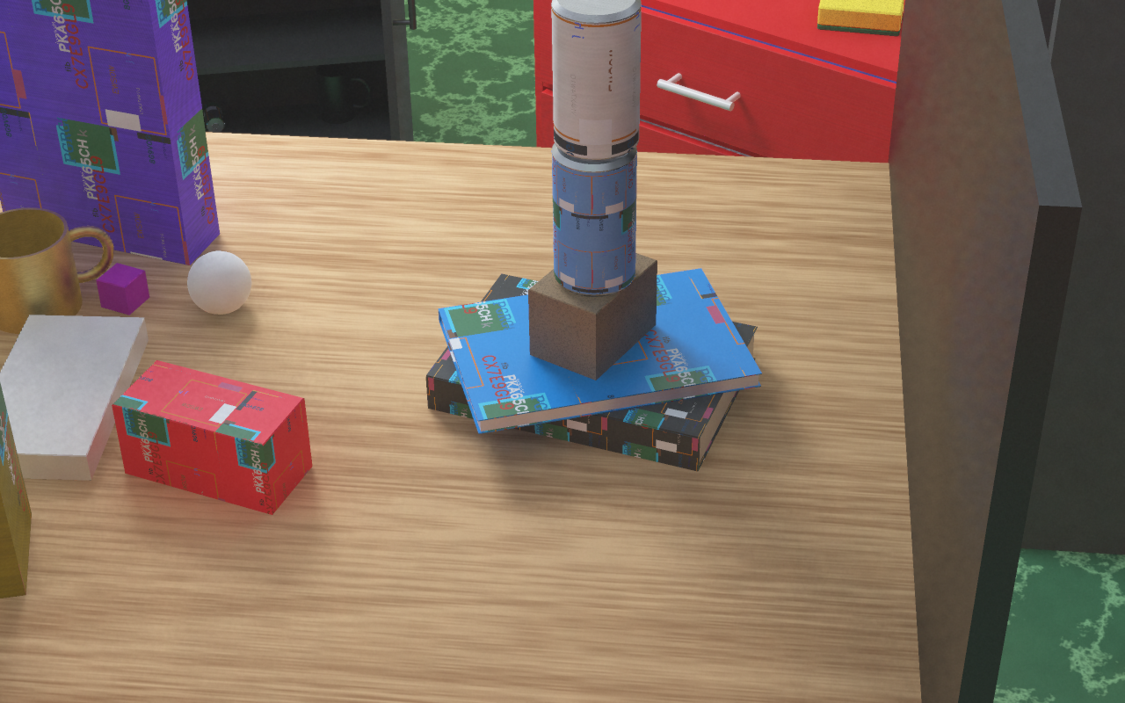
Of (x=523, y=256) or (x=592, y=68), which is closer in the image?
(x=592, y=68)

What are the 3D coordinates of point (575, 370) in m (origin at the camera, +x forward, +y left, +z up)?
(1.505, -0.010, -0.015)

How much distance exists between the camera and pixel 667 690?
1288 millimetres

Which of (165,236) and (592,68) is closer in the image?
(592,68)

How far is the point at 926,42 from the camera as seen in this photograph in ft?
4.984

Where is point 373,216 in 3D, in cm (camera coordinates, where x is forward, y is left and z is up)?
(179.7, 18.3, 13.1)

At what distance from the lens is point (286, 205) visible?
5.958 ft

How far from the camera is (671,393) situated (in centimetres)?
149.4

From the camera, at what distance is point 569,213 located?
143.6 cm

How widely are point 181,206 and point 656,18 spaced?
2.685 ft

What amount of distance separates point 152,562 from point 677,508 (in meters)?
0.404

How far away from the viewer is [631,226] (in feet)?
4.772

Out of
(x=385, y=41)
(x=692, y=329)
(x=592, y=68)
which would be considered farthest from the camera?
(x=385, y=41)

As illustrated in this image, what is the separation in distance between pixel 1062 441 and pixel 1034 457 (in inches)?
56.21

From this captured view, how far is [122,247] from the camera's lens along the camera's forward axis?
1.747 m

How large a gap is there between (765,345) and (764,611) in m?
0.331

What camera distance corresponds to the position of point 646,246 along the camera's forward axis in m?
1.748
